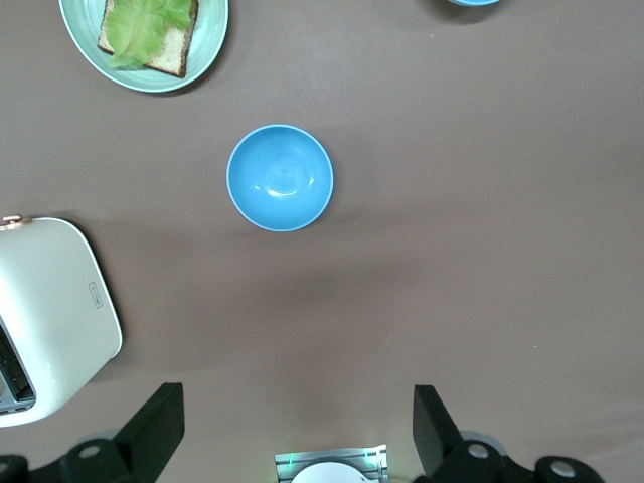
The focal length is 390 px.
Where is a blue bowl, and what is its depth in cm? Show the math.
Location: (280, 171)
Edge pixels: (226, 178), (332, 178)
Apparent size = 332 - 226 = 106 px
Real size ≈ 13.4 cm
Distance = focal length · real size / apparent size = 390 · 13.4 / 106 = 49.3 cm
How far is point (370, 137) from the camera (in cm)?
52.5
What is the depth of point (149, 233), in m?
0.562
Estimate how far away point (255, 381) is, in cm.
63.5
